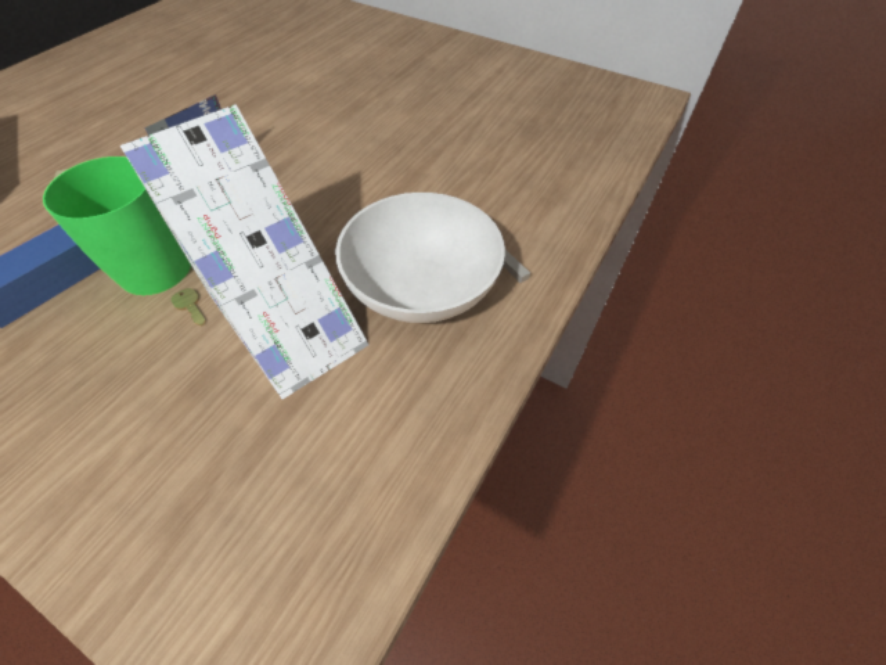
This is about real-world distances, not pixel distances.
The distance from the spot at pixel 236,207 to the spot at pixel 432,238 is 18cm.
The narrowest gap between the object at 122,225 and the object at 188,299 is 1cm.
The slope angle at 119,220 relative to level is 90 deg.
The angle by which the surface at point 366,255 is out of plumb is 41 deg.
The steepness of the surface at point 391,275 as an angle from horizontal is 5 deg.
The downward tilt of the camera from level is 55 deg.
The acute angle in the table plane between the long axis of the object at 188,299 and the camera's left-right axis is 51 deg.
